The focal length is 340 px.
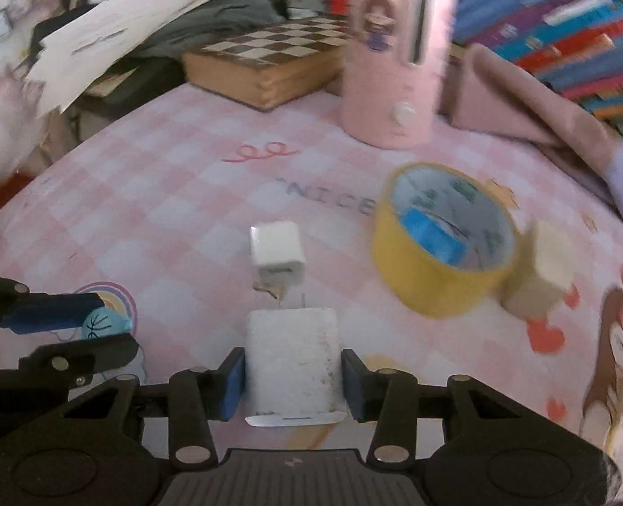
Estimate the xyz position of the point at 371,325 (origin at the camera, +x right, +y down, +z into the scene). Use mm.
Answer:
(33, 39, 181)

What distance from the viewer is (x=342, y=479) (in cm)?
4.7

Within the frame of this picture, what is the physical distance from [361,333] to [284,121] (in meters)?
0.218

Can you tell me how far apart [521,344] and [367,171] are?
17.0 cm

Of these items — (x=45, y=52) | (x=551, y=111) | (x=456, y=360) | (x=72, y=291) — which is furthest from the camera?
(x=45, y=52)

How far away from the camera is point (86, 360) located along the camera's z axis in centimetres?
10.8

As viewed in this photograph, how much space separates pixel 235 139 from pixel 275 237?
0.146m

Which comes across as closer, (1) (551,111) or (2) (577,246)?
(2) (577,246)

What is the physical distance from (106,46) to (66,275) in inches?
18.00

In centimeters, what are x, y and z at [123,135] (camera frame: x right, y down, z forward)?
(-19.7, -12.9, 30.4)

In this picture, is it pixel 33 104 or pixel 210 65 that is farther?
pixel 33 104

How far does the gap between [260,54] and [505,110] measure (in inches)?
10.33

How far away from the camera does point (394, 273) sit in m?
0.186

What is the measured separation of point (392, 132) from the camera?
0.266m

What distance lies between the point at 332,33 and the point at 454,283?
36.5cm

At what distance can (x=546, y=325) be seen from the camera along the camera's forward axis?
0.590ft

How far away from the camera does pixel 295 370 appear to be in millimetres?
125

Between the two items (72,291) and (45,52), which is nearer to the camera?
(72,291)

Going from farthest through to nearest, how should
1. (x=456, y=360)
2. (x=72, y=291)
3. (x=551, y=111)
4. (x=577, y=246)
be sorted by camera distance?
(x=551, y=111) → (x=577, y=246) → (x=72, y=291) → (x=456, y=360)

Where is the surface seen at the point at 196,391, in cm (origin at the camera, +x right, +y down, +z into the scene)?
(-3.0, 3.6, 8.0)

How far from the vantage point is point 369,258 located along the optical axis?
0.209m

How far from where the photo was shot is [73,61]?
1.335 ft

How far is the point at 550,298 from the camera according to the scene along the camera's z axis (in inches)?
6.37
